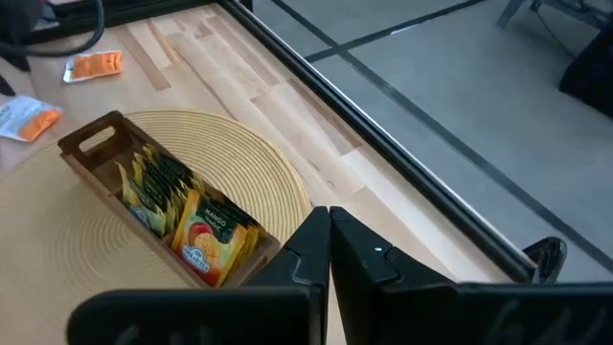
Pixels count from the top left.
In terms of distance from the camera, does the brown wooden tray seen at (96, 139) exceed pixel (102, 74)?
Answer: No.
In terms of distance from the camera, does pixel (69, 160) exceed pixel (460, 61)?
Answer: No.
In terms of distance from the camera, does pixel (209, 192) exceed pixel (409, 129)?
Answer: No.
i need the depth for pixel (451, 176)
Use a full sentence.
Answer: In this image, the depth of pixel (451, 176) is roughly 1542mm.
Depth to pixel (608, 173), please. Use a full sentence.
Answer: Measured from the camera, pixel (608, 173) is 1667mm away.
